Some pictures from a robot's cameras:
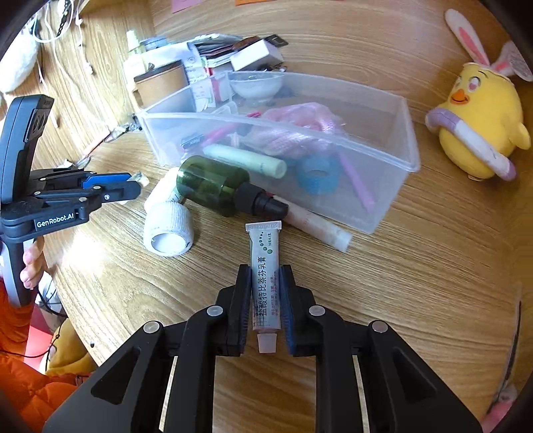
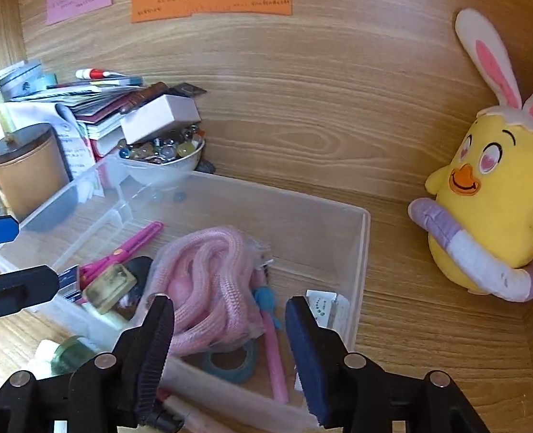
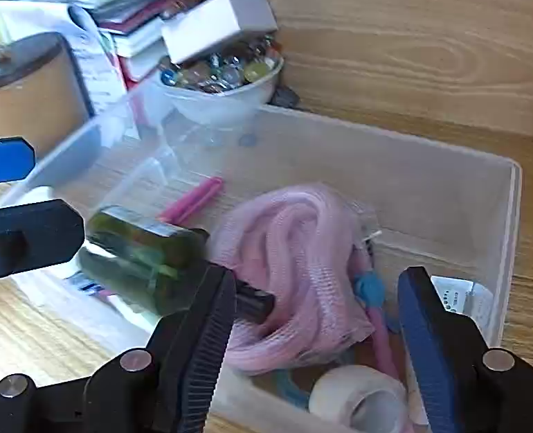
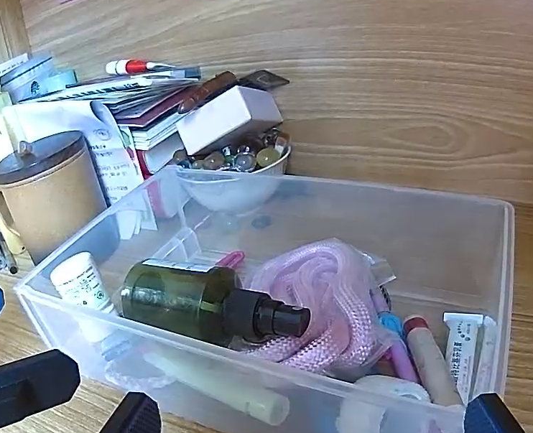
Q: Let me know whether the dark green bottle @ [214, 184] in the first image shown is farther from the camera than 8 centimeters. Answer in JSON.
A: {"answer": true}
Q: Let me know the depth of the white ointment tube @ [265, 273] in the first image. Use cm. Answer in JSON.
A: {"answer_cm": 11.4}
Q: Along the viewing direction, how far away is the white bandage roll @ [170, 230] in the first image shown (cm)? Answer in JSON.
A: {"answer_cm": 12.6}
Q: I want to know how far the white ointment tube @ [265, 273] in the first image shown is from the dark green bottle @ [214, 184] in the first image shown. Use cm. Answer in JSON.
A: {"answer_cm": 7.6}
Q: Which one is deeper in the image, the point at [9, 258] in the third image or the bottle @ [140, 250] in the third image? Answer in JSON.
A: {"answer": "bottle @ [140, 250] in the third image"}
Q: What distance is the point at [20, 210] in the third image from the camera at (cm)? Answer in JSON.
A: {"answer_cm": 10.6}
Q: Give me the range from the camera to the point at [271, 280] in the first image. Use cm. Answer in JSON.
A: {"answer_cm": 11.2}
